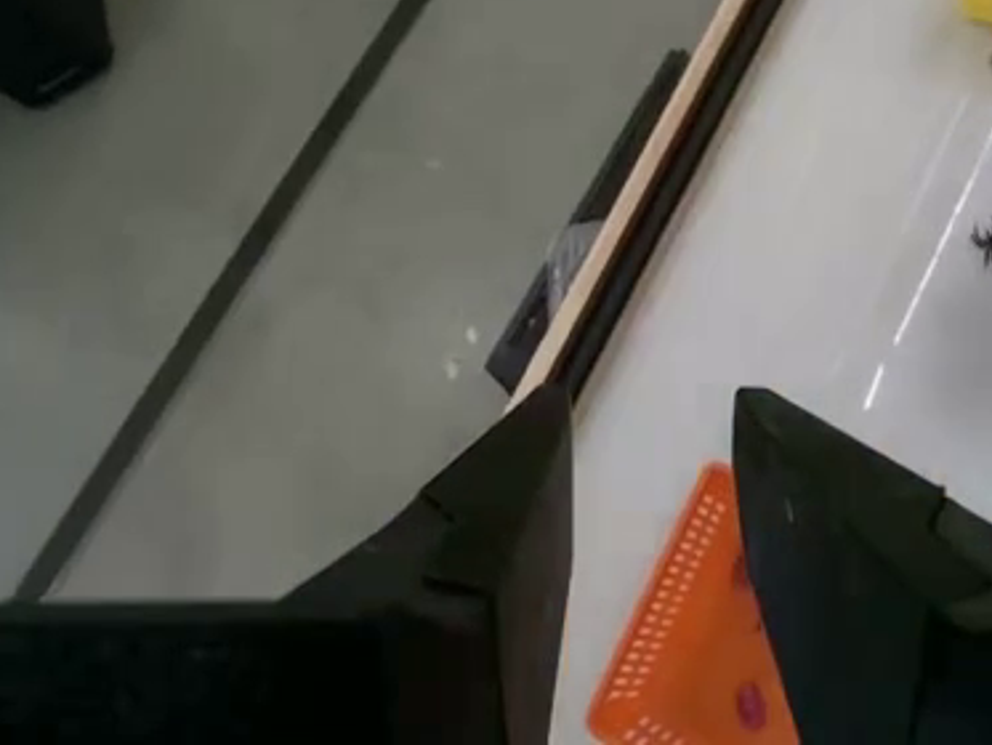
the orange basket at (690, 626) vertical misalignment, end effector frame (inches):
down: 11.7
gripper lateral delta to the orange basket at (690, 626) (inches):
right: 2.1
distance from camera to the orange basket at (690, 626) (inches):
19.2
